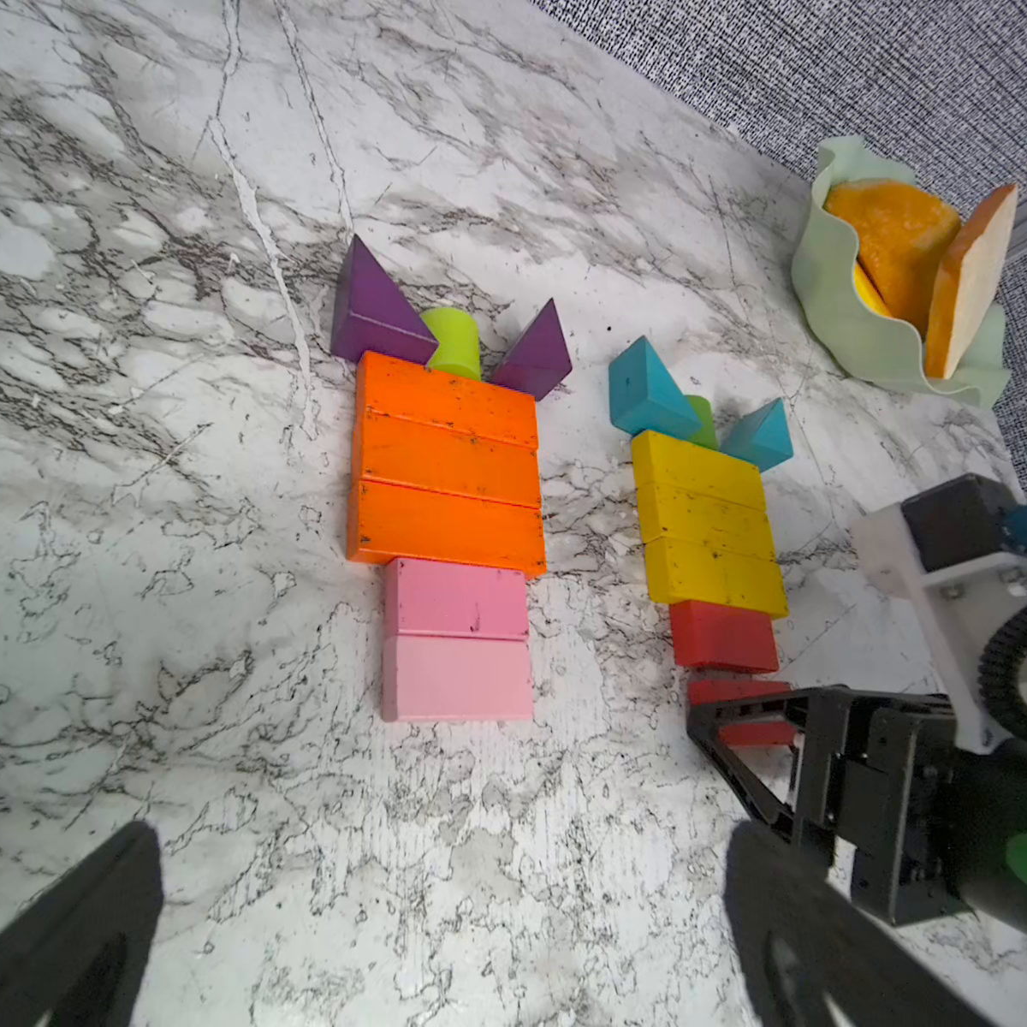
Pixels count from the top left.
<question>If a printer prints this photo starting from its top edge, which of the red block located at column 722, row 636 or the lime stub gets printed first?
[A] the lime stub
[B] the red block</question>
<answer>A</answer>
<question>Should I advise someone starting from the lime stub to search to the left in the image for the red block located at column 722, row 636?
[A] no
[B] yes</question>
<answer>A</answer>
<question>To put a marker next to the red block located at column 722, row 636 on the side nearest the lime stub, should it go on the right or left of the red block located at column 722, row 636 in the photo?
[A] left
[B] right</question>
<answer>A</answer>
